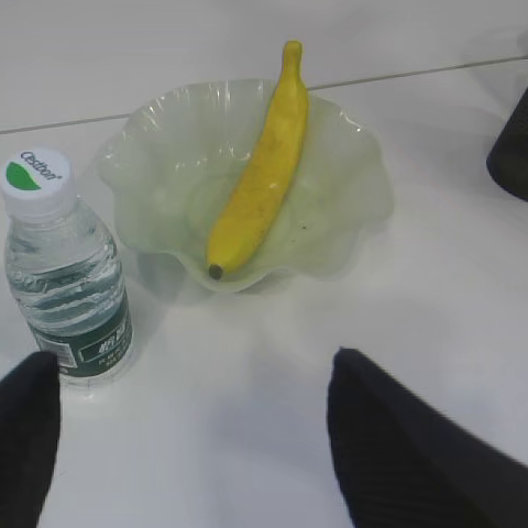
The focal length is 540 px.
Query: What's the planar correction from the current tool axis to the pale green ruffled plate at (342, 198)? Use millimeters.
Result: right by 121 mm / down by 46 mm
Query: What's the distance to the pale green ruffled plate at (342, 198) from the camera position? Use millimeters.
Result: approximately 428 mm
